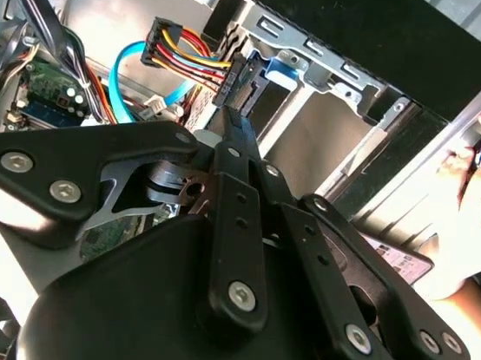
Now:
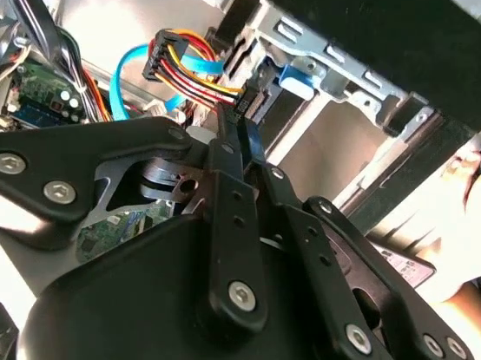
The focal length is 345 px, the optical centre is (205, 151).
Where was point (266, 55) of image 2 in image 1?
[254, 50]
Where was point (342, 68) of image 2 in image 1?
[321, 60]
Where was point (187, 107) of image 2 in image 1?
[186, 101]
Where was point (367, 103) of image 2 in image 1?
[348, 94]
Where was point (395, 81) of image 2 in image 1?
[371, 72]
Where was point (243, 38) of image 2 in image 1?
[236, 36]
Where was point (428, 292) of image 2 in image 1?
[425, 289]
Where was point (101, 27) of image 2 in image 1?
[104, 27]
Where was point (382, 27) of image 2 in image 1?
[356, 22]
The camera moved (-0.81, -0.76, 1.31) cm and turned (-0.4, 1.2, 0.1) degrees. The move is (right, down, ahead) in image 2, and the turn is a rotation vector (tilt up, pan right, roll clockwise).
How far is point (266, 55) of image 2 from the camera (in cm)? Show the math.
Same point in image 1: (254, 50)
Lens distortion: small
Without the rotation = (254, 50) rotated by (0.4, -1.2, -0.1) degrees = (247, 48)
Parallax in x = 247 - 266 = -19 px
Pixels from centre = 247 - 205 = 42 px
Depth = (focal length · move right - pixels from centre · move ahead) / parallax = (345 · (-0.81) - 42 · 1.31) / (-19) = (-279.45 - 55.02) / (-19) = -334.47 / (-19) = 17.6 cm
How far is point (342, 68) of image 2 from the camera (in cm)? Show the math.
Same point in image 1: (321, 60)
Lens distortion: small
Without the rotation = (321, 60) rotated by (0.4, -1.2, -0.1) degrees = (313, 58)
Parallax in x = 313 - 342 = -29 px
Pixels from centre = 313 - 205 = 108 px
Depth = (focal length · move right - pixels from centre · move ahead) / parallax = (345 · (-0.81) - 108 · 1.31) / (-29) = (-279.45 - 141.48) / (-29) = -420.93 / (-29) = 14.5 cm
